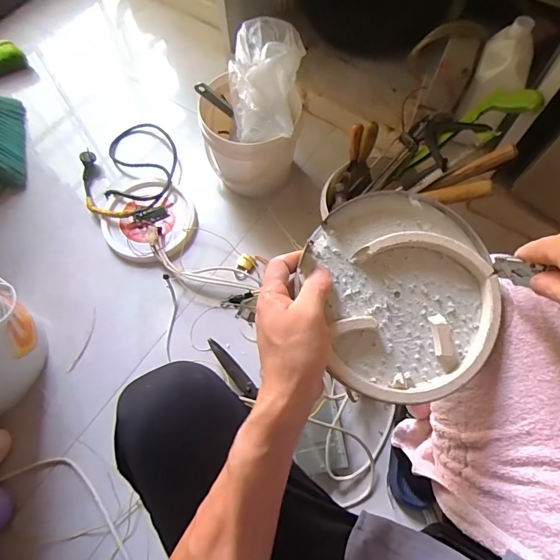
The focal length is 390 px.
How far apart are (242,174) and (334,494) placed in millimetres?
737

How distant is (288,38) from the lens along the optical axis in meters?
0.870

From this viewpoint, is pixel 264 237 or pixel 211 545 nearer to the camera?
pixel 211 545

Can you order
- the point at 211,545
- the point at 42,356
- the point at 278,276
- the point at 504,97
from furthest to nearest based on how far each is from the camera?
the point at 42,356
the point at 504,97
the point at 278,276
the point at 211,545

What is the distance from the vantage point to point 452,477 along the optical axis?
0.425m

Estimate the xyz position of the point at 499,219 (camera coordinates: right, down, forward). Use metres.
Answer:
(0.540, -0.148, 0.964)

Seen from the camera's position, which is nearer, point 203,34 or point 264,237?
point 264,237

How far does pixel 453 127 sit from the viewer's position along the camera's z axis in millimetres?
783

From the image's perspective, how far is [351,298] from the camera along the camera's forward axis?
370 millimetres

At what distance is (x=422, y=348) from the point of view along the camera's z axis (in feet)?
1.229

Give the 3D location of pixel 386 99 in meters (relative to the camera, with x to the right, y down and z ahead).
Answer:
(0.271, -0.460, 1.001)

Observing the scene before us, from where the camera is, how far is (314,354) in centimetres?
31.6

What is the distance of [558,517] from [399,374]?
0.587 feet

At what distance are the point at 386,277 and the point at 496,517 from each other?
25.5 cm

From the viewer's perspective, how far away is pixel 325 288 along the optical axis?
13.48 inches

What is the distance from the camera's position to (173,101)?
2071 millimetres

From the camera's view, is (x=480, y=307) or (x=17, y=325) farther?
(x=17, y=325)

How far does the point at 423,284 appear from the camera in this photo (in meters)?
0.384

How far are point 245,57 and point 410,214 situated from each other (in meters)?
0.568

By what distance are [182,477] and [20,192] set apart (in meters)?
0.980

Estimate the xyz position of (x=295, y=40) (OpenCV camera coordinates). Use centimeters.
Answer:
(3.3, -53.3, 87.3)

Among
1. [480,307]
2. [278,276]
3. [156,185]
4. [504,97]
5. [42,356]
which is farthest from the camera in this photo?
[156,185]

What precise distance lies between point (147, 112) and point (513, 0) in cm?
164.5
